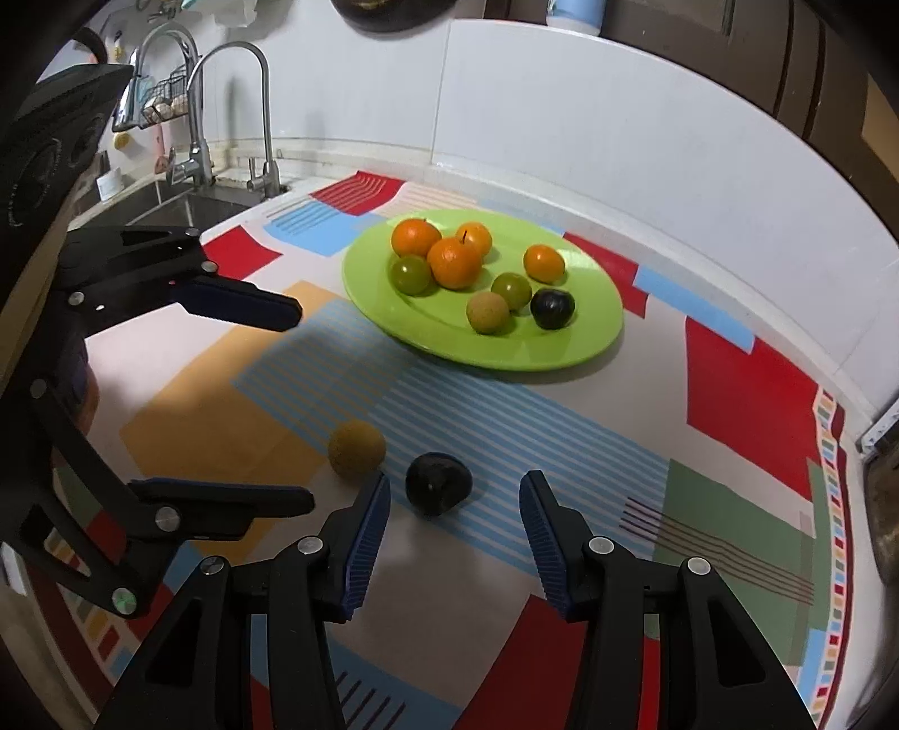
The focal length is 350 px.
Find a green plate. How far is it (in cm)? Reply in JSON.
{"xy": [432, 320], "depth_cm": 21.4}
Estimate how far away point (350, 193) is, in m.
0.362
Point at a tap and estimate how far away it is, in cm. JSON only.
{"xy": [269, 181], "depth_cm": 38.0}
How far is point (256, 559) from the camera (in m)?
0.119
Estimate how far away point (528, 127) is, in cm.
28.5
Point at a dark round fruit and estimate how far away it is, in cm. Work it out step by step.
Position in the image: (550, 305)
Endpoints: (530, 308), (575, 308)
Apparent size = 575 − 530 = 45 px
True size ≈ 3.0 cm
Distance = focal length × true size ÷ apparent size = 350 × 3.0 ÷ 45 = 23.3 cm
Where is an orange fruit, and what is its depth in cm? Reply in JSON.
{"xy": [454, 262], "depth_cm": 22.9}
